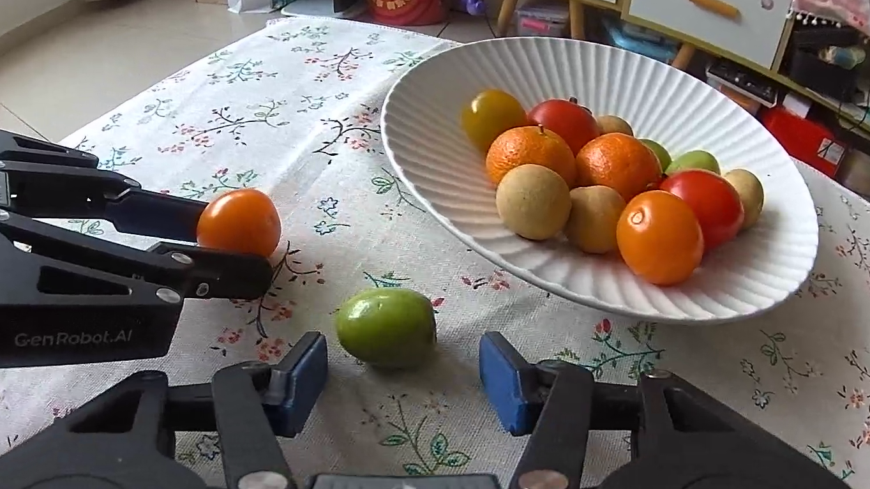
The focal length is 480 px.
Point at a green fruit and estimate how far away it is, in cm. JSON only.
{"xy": [386, 326], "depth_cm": 14.4}
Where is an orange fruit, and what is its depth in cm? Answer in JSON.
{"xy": [525, 145], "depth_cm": 17.5}
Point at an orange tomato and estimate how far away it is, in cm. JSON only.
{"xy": [659, 234], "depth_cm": 13.3}
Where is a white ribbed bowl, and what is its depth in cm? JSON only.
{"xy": [755, 272], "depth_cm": 14.2}
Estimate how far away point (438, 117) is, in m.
0.215
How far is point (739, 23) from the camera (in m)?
0.747
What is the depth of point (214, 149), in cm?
25.4
